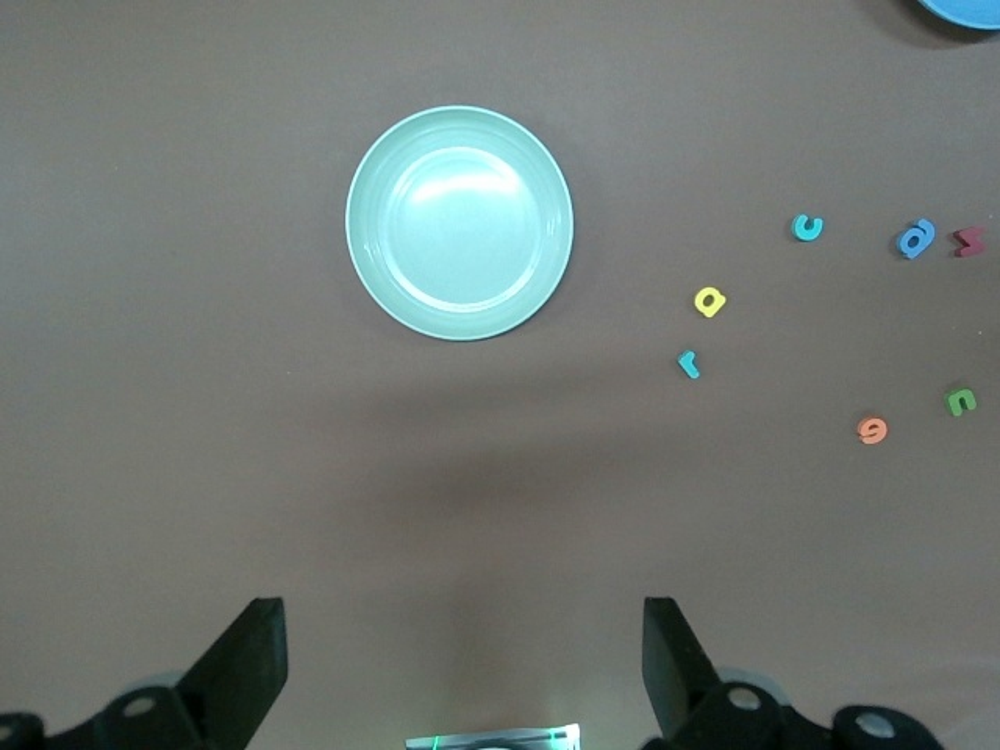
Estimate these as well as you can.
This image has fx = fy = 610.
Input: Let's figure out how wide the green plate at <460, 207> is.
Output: 0.196 m
